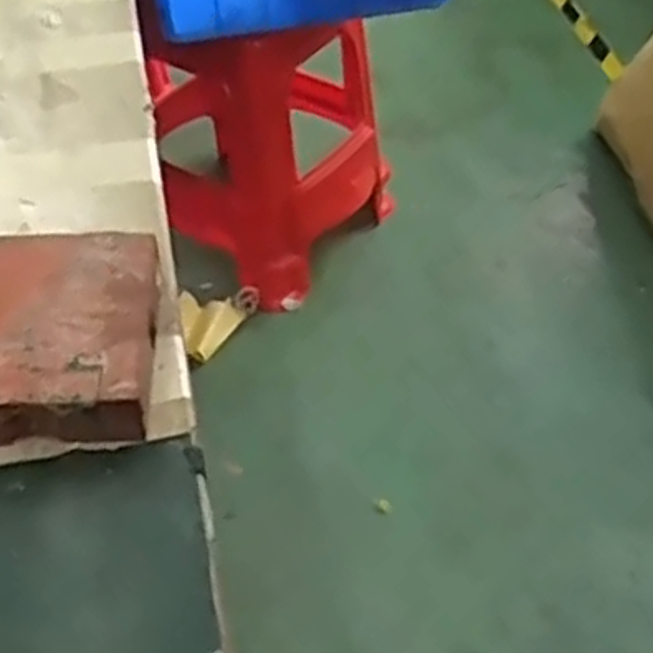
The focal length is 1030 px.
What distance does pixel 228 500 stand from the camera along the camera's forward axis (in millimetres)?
1415

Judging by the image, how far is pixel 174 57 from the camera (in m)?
1.491

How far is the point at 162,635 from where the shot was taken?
514 mm

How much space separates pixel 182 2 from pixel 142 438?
2.714ft

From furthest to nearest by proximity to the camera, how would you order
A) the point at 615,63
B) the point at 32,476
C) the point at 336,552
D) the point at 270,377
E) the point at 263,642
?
the point at 615,63 → the point at 270,377 → the point at 336,552 → the point at 263,642 → the point at 32,476

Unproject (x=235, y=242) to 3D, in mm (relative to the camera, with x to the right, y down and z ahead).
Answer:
(-146, -136, 1651)

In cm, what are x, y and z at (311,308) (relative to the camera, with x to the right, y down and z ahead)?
(-2.5, -3.1, 171.0)

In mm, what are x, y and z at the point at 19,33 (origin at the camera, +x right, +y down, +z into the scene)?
(-278, -265, 916)

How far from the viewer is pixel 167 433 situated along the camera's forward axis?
0.602 meters

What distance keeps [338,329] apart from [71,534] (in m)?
1.144

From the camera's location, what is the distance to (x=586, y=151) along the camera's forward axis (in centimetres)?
193.7

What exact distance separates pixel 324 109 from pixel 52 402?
1245 millimetres

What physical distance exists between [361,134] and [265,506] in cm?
66.3

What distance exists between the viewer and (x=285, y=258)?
1.661m

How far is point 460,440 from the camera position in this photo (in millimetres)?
1596

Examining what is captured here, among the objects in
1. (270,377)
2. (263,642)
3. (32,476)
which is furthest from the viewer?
(270,377)

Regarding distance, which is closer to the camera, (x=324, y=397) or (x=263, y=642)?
(x=263, y=642)

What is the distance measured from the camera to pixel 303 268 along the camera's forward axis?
1675 mm

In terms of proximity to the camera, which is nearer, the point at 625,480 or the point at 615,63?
the point at 625,480

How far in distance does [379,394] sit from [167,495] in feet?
3.502

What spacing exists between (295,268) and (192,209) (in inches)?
7.71

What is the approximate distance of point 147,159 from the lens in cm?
78.0

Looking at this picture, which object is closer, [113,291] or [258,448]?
[113,291]
